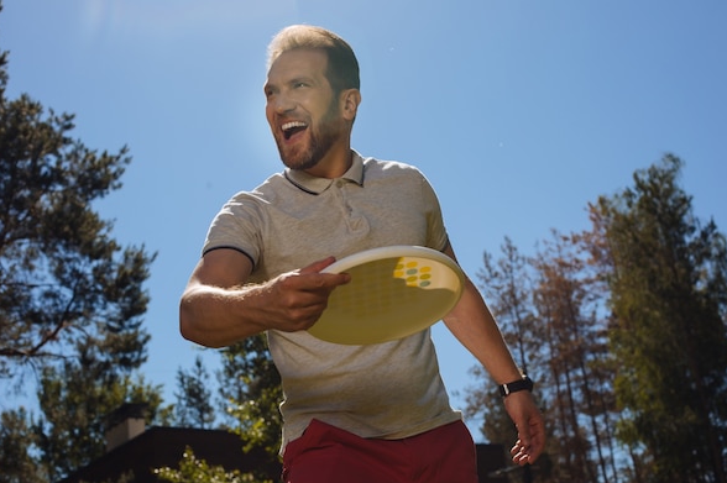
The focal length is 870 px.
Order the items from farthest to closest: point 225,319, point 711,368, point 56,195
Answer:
1. point 711,368
2. point 56,195
3. point 225,319

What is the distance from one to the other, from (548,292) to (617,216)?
276 inches

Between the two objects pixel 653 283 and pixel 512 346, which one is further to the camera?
pixel 512 346

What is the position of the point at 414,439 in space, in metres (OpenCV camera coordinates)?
(0.15, 0.59, 2.59)

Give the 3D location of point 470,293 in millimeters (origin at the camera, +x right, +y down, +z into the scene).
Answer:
(383, 186, 3108)

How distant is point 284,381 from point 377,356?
0.29 metres

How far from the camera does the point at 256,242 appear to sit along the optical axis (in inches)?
104

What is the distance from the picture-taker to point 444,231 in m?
3.15

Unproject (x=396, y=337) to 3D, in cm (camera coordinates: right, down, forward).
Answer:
(10, 28, 252)

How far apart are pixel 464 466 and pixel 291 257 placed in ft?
2.73

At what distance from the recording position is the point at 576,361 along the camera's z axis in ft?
119

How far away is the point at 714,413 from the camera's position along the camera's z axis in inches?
1035

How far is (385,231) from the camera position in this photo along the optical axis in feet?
9.22

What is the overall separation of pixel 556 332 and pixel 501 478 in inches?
310

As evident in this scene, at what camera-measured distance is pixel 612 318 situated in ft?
122

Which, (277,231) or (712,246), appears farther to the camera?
(712,246)

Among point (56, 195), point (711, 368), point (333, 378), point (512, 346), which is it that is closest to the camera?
point (333, 378)

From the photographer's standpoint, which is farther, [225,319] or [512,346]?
[512,346]

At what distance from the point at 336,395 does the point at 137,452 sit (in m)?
22.9

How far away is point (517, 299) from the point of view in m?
33.4

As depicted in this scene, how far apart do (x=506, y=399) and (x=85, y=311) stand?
738 inches

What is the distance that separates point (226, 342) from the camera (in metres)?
2.10

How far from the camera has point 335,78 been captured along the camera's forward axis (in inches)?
117
